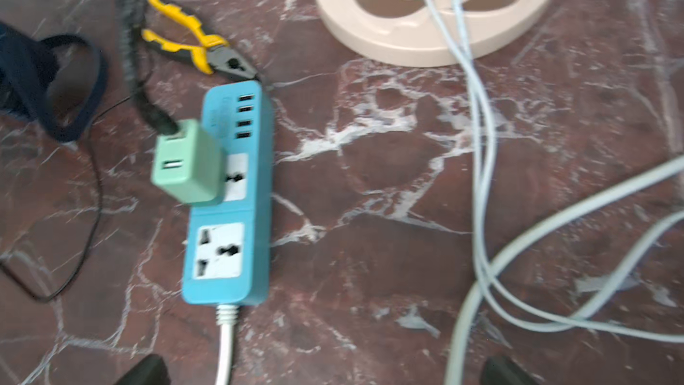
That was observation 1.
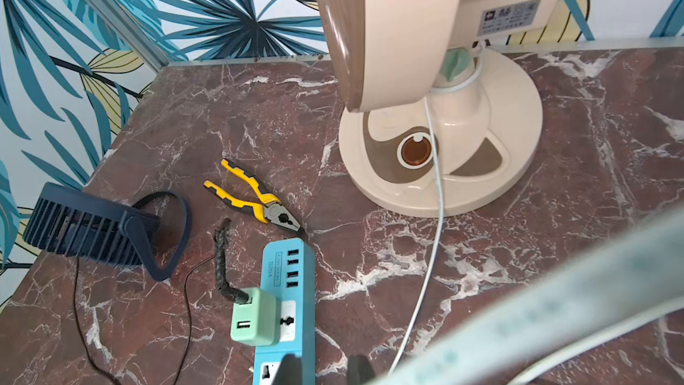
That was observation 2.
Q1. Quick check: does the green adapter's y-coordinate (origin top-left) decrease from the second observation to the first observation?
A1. yes

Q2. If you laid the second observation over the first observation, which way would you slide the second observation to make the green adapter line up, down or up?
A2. up

